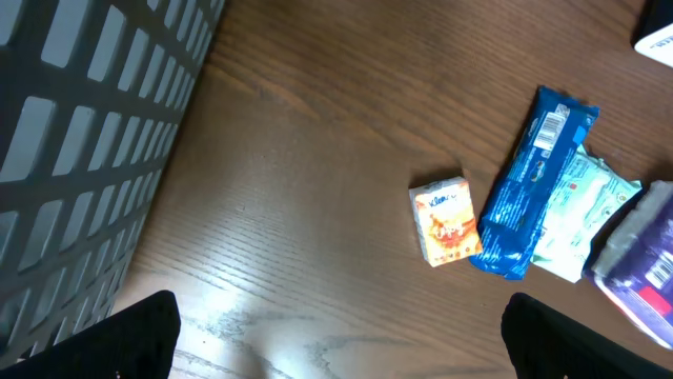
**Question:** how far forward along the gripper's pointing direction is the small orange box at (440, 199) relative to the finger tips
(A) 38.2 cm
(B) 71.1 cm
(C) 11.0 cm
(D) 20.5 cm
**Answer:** D

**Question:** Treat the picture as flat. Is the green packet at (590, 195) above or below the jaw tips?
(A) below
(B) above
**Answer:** B

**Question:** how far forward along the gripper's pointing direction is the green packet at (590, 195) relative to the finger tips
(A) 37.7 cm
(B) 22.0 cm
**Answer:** B

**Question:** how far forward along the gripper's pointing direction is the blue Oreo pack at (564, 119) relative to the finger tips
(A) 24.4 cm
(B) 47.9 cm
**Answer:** A

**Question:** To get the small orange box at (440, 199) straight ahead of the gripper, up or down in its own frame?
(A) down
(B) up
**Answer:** A

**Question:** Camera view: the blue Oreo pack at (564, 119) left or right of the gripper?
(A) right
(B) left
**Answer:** A

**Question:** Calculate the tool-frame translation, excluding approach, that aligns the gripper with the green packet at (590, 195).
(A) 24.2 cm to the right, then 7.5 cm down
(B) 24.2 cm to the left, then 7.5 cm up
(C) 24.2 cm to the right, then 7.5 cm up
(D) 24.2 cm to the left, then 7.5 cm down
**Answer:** A

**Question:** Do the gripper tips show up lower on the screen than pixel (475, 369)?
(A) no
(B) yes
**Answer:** A

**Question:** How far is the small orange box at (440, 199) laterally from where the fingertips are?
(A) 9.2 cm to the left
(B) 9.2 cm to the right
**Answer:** B

